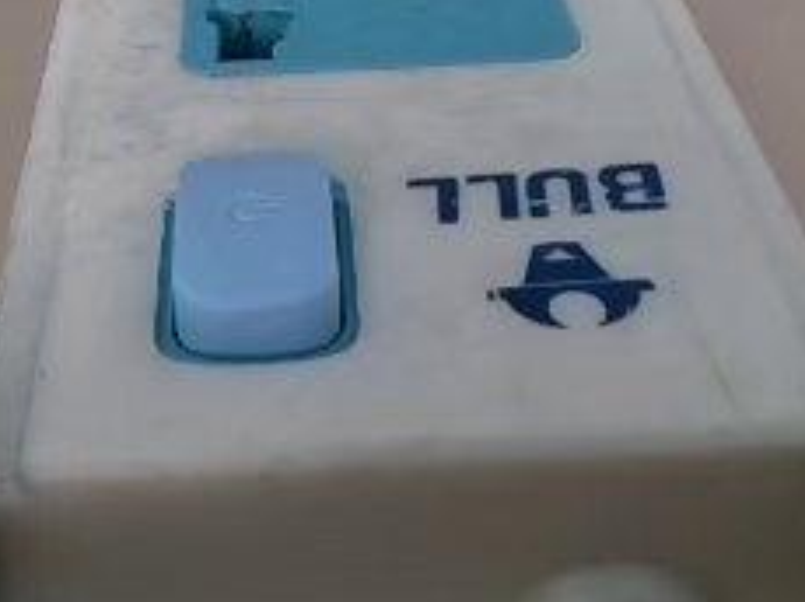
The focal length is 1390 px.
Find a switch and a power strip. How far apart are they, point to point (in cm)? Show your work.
Switch: pixel (257, 285), depth ≈ 8.3 cm
Power strip: pixel (421, 365), depth ≈ 8.0 cm
Offset in the image plane ≈ 1.1 cm
Depth offset = 8.3 − 8.0 = 0.3 cm
Distance = √(offset in the image plane² + depth offset²) = √(1.1² + 0.3²) = 1.1 cm
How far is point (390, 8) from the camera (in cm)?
11.9
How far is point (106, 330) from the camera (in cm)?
8.5
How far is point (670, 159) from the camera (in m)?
0.10
